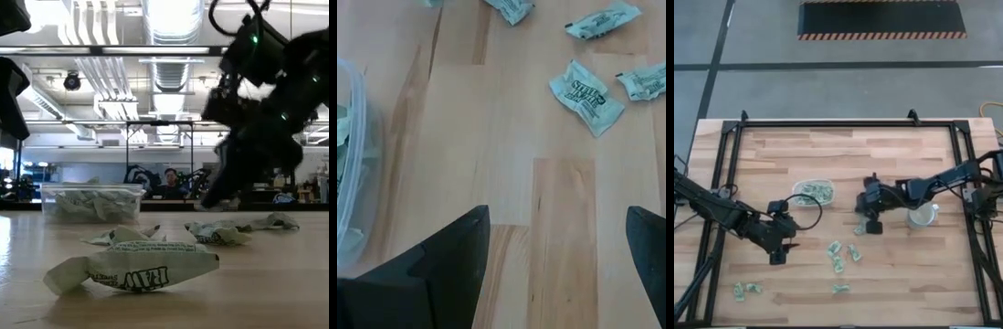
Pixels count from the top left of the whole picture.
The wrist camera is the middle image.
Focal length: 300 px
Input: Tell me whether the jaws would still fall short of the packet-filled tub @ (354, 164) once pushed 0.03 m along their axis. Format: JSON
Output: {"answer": true}
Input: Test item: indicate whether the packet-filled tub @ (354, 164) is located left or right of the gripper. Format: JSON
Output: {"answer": "left"}
